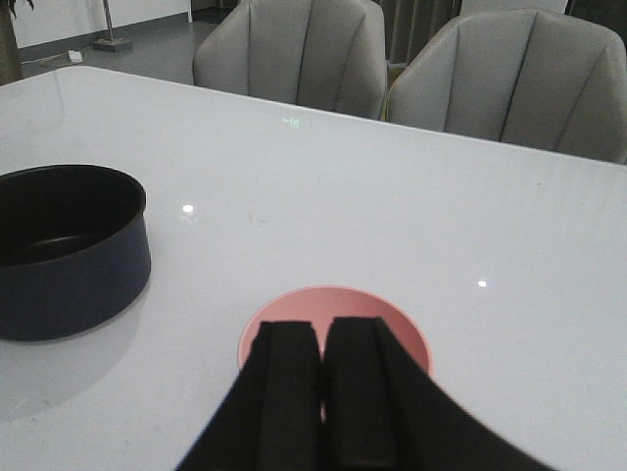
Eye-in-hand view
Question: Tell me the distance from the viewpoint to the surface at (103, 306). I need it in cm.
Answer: It's 42 cm away.

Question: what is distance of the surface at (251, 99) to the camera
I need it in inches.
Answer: That's 38 in.

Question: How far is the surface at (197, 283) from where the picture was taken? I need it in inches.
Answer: Approximately 19 in.

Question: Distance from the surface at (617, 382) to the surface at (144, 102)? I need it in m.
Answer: It comes to 0.84 m.

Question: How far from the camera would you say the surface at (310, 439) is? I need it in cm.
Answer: Approximately 7 cm.

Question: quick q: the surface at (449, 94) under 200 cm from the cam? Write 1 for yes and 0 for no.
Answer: 1

